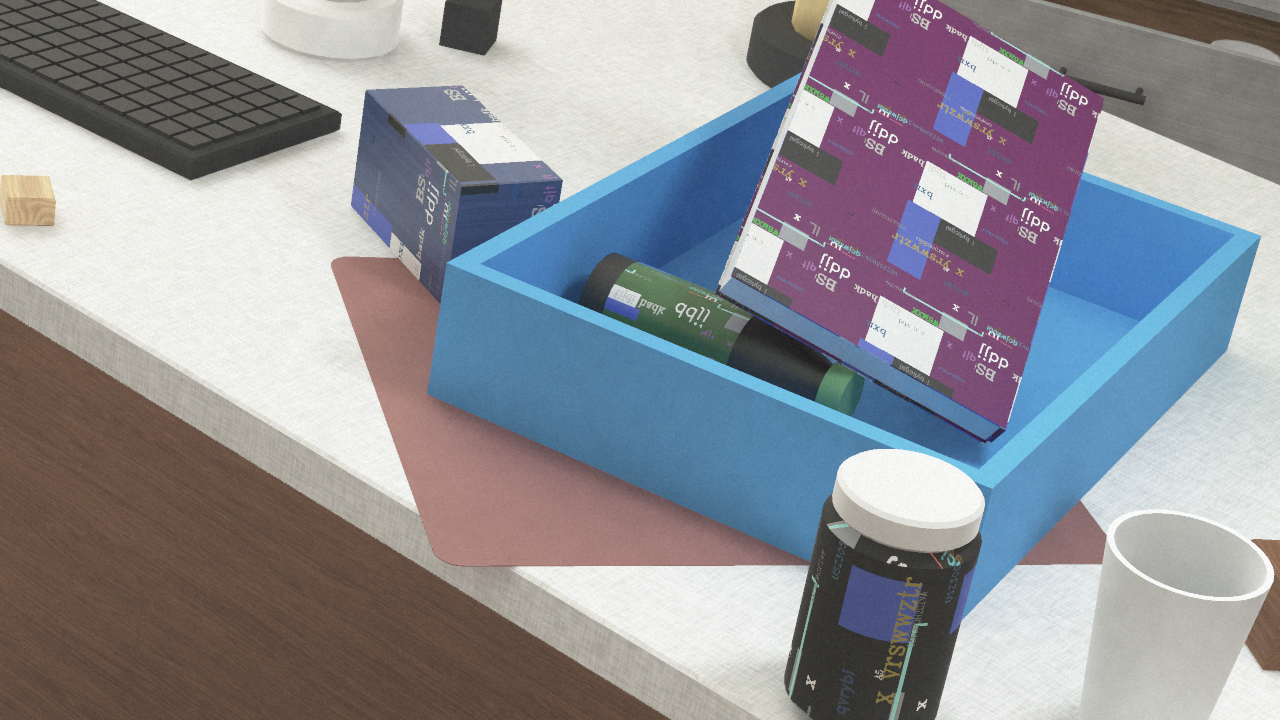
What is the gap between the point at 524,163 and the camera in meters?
1.461

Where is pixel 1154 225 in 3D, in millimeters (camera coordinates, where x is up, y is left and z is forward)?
(78, -299, 1560)

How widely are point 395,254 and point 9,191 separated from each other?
21.3 cm

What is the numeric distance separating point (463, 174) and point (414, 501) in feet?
0.763

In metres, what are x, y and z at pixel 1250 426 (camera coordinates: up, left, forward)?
(-0.037, -0.340, 1.492)

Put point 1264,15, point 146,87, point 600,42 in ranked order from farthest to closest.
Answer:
point 1264,15 → point 600,42 → point 146,87

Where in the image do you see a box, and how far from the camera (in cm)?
(443, 176), 143.9 cm

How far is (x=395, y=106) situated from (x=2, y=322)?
156.2cm

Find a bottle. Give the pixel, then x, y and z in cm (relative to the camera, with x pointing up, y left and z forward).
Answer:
(716, 330), at (1.5, -4.0, 138.5)

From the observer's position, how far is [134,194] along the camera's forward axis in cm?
151.8

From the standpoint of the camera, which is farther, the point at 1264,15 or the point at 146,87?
the point at 1264,15

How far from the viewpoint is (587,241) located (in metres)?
1.440

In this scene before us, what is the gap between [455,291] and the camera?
133.6 cm

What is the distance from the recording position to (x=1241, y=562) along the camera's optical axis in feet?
3.812

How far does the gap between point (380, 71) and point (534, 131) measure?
12.0cm

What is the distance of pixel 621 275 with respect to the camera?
1.412 meters

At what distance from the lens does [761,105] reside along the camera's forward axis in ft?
5.224

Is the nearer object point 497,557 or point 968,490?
point 968,490

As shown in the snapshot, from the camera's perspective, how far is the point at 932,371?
53.88 inches
